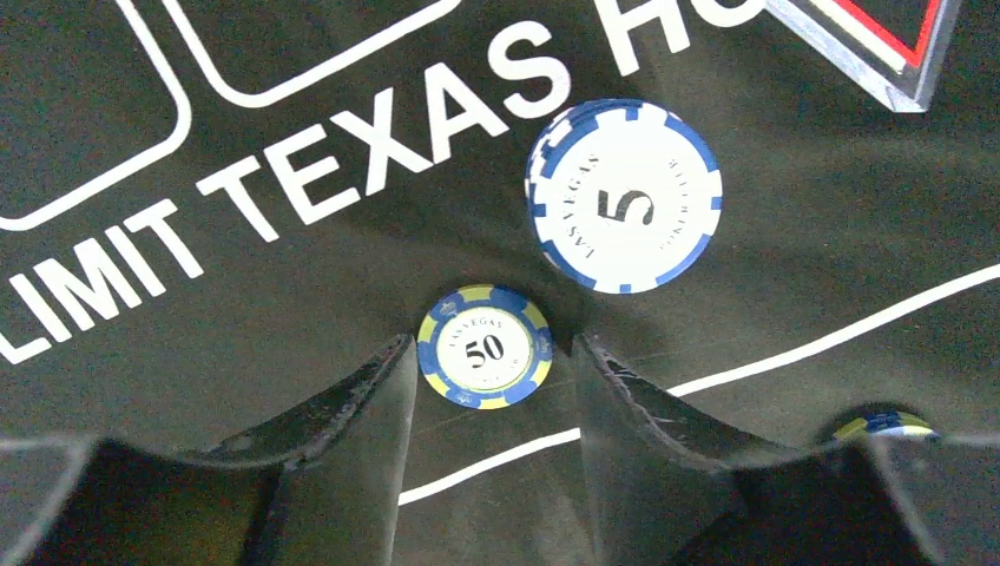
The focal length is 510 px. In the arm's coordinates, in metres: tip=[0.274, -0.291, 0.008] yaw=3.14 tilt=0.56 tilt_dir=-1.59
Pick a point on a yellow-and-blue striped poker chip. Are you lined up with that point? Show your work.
Yellow-and-blue striped poker chip: pixel (484, 339)
Going straight down, the gripper lands at: (495, 344)
Gap right in the image: about -0.003 m
Gap up in the image: about 0.001 m
Image right, in the arm's axes = (cos(yaw), sin(yaw)) = (cos(3.14), sin(3.14)) = (-1.000, 0.002)
Image up, in the arm's axes = (-sin(yaw), cos(yaw)) = (-0.002, -1.000)
Move = gap right * image right + gap up * image up = -0.003 * (-1.000, 0.002) + 0.001 * (-0.002, -1.000) = (0.003, -0.001) m
Goal = tip + move = (0.274, -0.291) + (0.003, -0.001) = (0.277, -0.292) m
Length of the move = sqrt(0.003^2 + (-0.001)^2) = 0.003 m
Lined up (within 0.02 m)? 0.003 < 0.02, so yes
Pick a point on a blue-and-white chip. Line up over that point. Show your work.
Blue-and-white chip: pixel (623, 188)
Going straight down, the gripper lands at: (495, 344)
Gap right in the image: about 0.028 m
Gap up in the image: about 0.049 m
Image right, in the arm's axes = (cos(yaw), sin(yaw)) = (cos(3.14), sin(3.14)) = (-1.000, 0.002)
Image up, in the arm's axes = (-sin(yaw), cos(yaw)) = (-0.002, -1.000)
Move = gap right * image right + gap up * image up = 0.028 * (-1.000, 0.002) + 0.049 * (-0.002, -1.000) = (-0.028, -0.049) m
Goal = tip + move = (0.274, -0.291) + (-0.028, -0.049) = (0.246, -0.340) m
Length of the move = sqrt((-0.028)^2 + (-0.049)^2) = 0.056 m
Lined up to begin with (within 0.02 m)? 0.056 >= 0.02, so no
